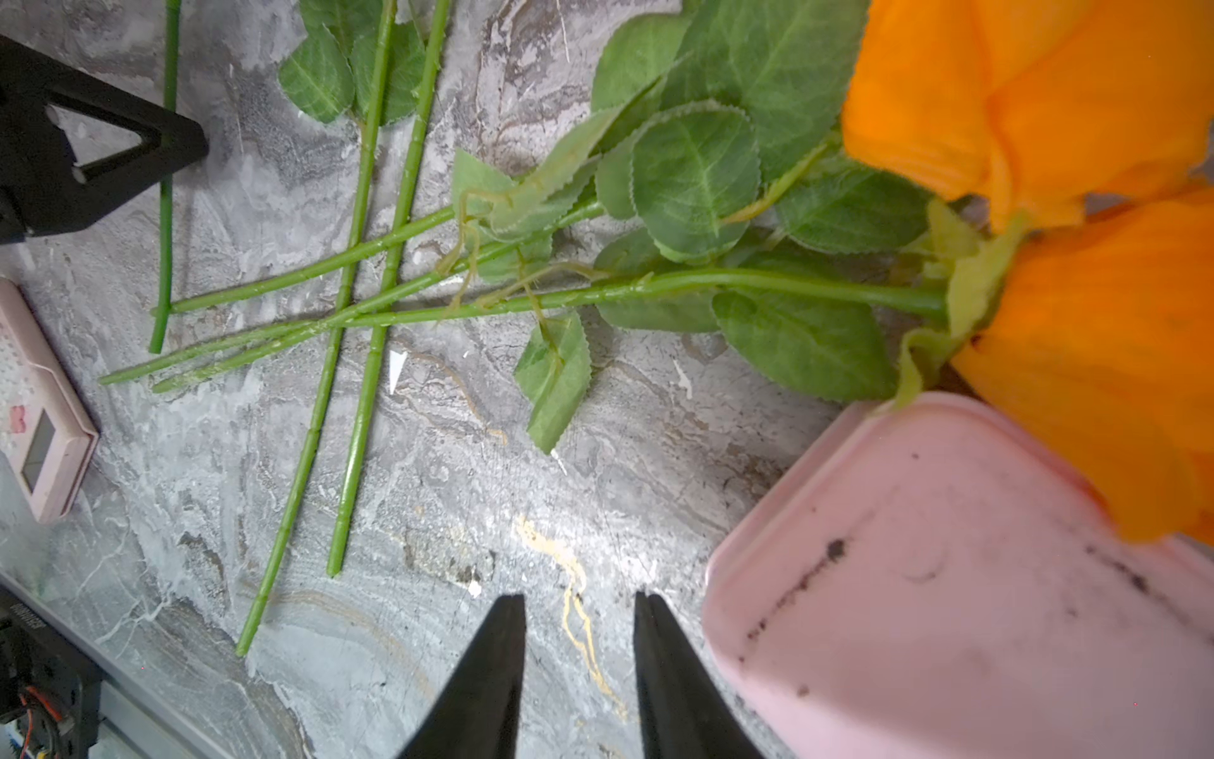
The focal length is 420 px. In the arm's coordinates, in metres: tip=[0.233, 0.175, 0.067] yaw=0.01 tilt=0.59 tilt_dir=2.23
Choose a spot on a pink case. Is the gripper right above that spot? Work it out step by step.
Pink case: at (933, 607)
Where the gripper would land: (648, 526)
Gap right in the picture ≈ 0.073 m
Gap up in the picture ≈ 0.002 m
Picture right, in the arm's axes = (cos(yaw), sin(yaw)) = (cos(0.01), sin(0.01)) = (1.000, 0.010)
Picture up, in the arm's axes = (-sin(yaw), cos(yaw)) = (-0.010, 1.000)
Move = gap right * picture right + gap up * picture up = 0.073 * (1.000, 0.010) + 0.002 * (-0.010, 1.000) = (0.073, 0.003) m
Target = tip + move = (0.233, 0.175) + (0.073, 0.003) = (0.306, 0.178) m
Length of the move = sqrt(0.073^2 + 0.003^2) = 0.073 m
Lined up (within 0.02 m)? 0.073 >= 0.02, so no
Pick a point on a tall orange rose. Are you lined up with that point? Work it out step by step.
Tall orange rose: at (1030, 104)
Where the gripper would land: (648, 526)
Gap right in the picture ≈ 0.075 m
Gap up in the picture ≈ 0.091 m
Picture right, in the arm's axes = (cos(yaw), sin(yaw)) = (cos(0.01), sin(0.01)) = (1.000, 0.010)
Picture up, in the arm's axes = (-sin(yaw), cos(yaw)) = (-0.010, 1.000)
Move = gap right * picture right + gap up * picture up = 0.075 * (1.000, 0.010) + 0.091 * (-0.010, 1.000) = (0.074, 0.092) m
Target = tip + move = (0.233, 0.175) + (0.074, 0.092) = (0.307, 0.267) m
Length of the move = sqrt(0.074^2 + 0.092^2) = 0.118 m
Lined up (within 0.02 m)? 0.118 >= 0.02, so no
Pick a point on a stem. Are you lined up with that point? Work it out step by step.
Stem: at (356, 456)
Where the gripper would land: (648, 526)
Gap right in the picture ≈ -0.133 m
Gap up in the picture ≈ 0.014 m
Picture right, in the arm's axes = (cos(yaw), sin(yaw)) = (cos(0.01), sin(0.01)) = (1.000, 0.010)
Picture up, in the arm's axes = (-sin(yaw), cos(yaw)) = (-0.010, 1.000)
Move = gap right * picture right + gap up * picture up = -0.133 * (1.000, 0.010) + 0.014 * (-0.010, 1.000) = (-0.133, 0.013) m
Target = tip + move = (0.233, 0.175) + (-0.133, 0.013) = (0.100, 0.188) m
Length of the move = sqrt((-0.133)^2 + 0.013^2) = 0.134 m
Lined up (within 0.02 m)? 0.134 >= 0.02, so no
